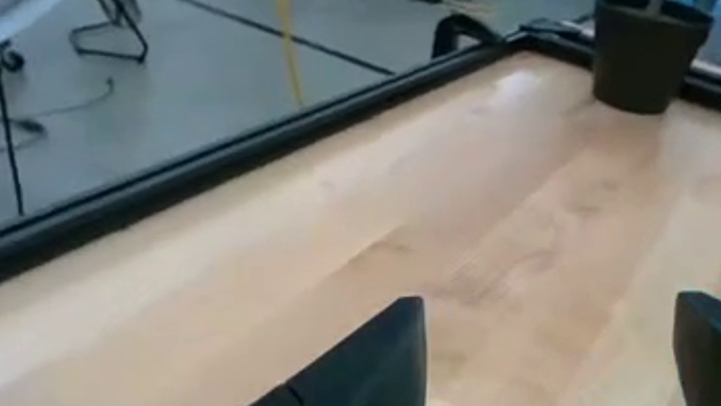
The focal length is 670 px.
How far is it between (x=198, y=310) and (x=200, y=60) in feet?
9.48

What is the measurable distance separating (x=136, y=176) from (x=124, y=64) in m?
2.72

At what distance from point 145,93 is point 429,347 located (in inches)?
101.78

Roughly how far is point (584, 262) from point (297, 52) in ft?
10.09

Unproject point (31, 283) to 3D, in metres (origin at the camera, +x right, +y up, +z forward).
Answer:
(-0.157, -0.039, 0.359)

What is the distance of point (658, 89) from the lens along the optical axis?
0.61 meters

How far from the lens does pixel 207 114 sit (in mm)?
2608

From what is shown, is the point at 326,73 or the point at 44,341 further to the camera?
the point at 326,73

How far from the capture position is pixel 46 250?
0.38 m

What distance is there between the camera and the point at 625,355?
0.33m

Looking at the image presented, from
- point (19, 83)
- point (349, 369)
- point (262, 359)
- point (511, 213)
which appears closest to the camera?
point (349, 369)

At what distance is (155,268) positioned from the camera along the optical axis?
0.37 meters

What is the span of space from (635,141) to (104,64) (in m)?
2.74

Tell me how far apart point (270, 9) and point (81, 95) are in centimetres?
148.3

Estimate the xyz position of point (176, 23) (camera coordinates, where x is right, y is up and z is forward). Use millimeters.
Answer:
(-880, 880, 3479)

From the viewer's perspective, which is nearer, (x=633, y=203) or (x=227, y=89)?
(x=633, y=203)

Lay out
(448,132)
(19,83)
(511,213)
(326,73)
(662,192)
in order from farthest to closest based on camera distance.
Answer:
(326,73)
(19,83)
(448,132)
(662,192)
(511,213)

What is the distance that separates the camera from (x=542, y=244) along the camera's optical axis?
0.41 meters

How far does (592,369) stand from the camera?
317 millimetres

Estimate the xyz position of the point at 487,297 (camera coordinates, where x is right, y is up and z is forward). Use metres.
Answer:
(0.071, -0.053, 0.365)

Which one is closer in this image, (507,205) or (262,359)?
(262,359)

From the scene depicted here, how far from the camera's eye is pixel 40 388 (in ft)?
0.99

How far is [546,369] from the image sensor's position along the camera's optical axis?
12.47 inches
